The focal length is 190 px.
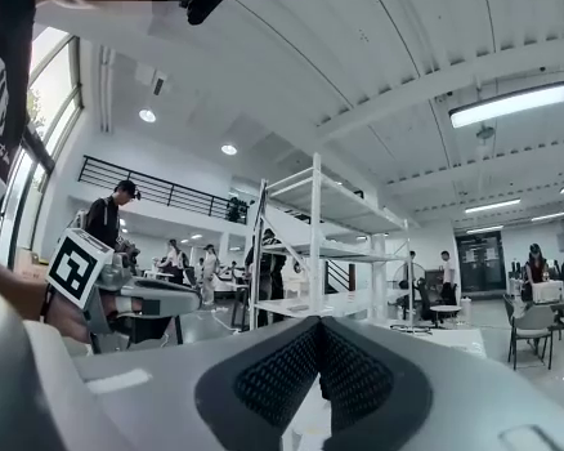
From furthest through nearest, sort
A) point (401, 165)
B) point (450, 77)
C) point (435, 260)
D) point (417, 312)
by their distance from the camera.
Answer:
point (435, 260) → point (417, 312) → point (401, 165) → point (450, 77)

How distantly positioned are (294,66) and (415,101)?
3.629 feet

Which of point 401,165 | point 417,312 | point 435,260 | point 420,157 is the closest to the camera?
point 420,157

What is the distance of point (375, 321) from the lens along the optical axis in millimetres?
2160

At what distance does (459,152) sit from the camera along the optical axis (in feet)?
6.382

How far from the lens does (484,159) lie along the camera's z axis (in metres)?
1.873

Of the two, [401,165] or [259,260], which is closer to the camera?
[259,260]

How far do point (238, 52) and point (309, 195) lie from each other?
53.66 inches

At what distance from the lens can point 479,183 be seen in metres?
2.394

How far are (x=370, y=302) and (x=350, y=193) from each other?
2.848 feet

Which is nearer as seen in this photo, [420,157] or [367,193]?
[420,157]

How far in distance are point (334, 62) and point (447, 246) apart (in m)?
5.067

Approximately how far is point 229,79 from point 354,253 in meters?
1.914

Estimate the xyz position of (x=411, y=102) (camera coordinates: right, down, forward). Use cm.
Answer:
(107.9, -110.0, 127.6)

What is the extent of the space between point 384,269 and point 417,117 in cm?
207.0

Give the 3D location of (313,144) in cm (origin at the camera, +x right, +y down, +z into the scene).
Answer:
(34.3, -94.1, 214.5)

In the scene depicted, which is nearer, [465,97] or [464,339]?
[464,339]

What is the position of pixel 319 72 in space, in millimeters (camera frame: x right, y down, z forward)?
(275, -1351, 1432)

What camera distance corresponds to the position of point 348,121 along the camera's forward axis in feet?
5.808

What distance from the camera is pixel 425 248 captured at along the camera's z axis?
14.066 ft

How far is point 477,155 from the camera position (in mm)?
1860

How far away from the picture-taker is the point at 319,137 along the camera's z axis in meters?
2.069

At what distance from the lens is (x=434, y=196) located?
339.6 centimetres
